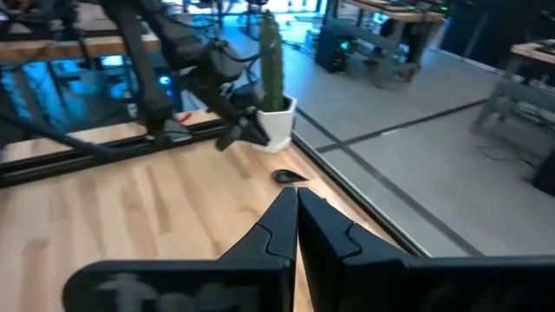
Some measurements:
Find the depth of pixel (490,178). Give it in centimetres. Leave out the unit.
227
what is distance of pixel (498,191) to the camera
Give it in centimetres. Leave out the unit.
215
camera to pixel (427,21) longer than camera to pixel (440,74)?
no
ok so pixel (536,20) and pixel (318,108), which one is further away from the camera in this shot
pixel (536,20)
Work out how far pixel (356,99) is from the camera's viewpoint. Give it in centimetres. Leave out the unit.
330
How far off is pixel (490,178) from pixel (440,74) (centimetres)? Leave out the unit.
251
